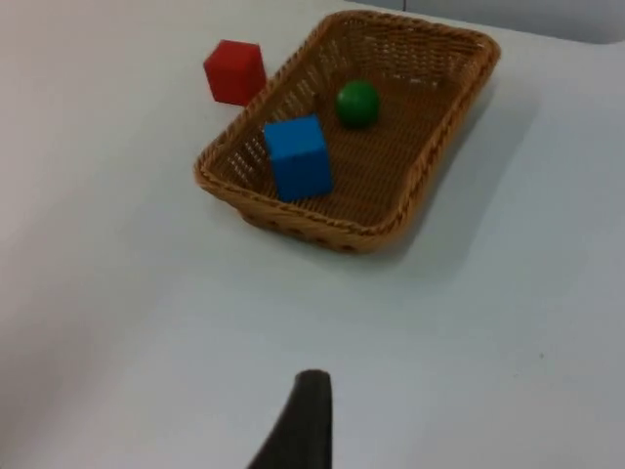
1. Estimate the distance between the camera and the surface at (395, 345).
about 0.449m
2. I want to know how far the surface at (549, 335) is from the surface at (395, 345).
about 0.112m
3. Estimate the distance between the camera and the surface at (273, 420).
about 0.419m
4. Find the difference in distance from the camera, the surface at (202, 41) versus the surface at (149, 373).
about 0.312m
5. I want to know how far the surface at (327, 41) is from the camera.
about 0.633m
